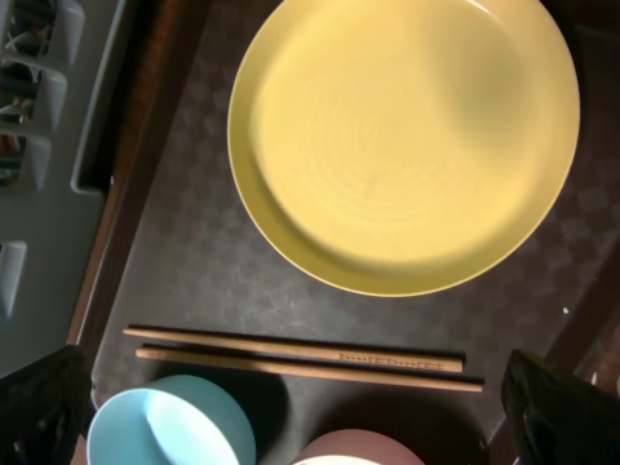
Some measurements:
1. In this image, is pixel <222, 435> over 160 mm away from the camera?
yes
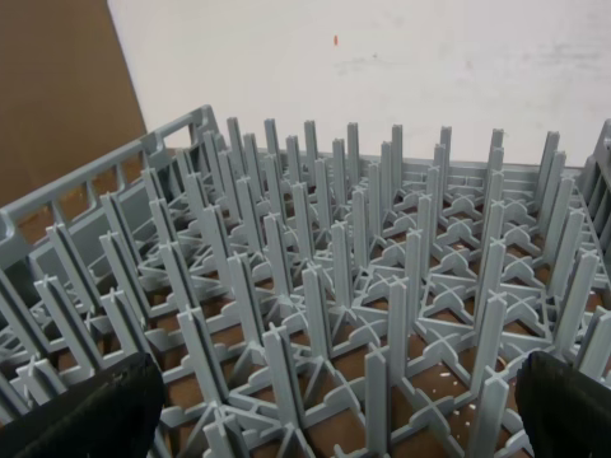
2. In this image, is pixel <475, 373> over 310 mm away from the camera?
no
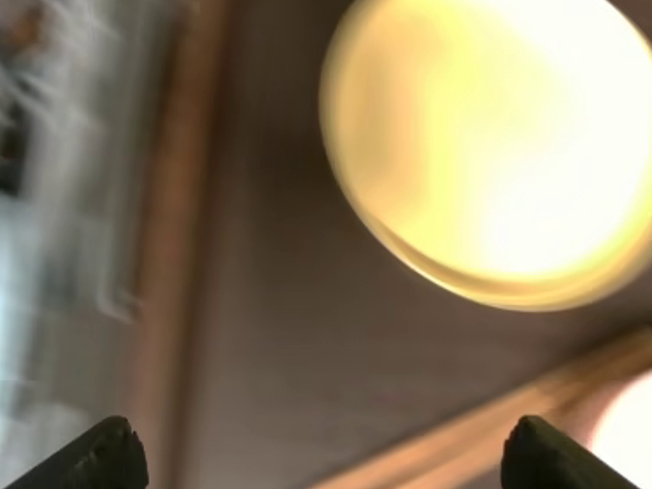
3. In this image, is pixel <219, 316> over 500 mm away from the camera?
no
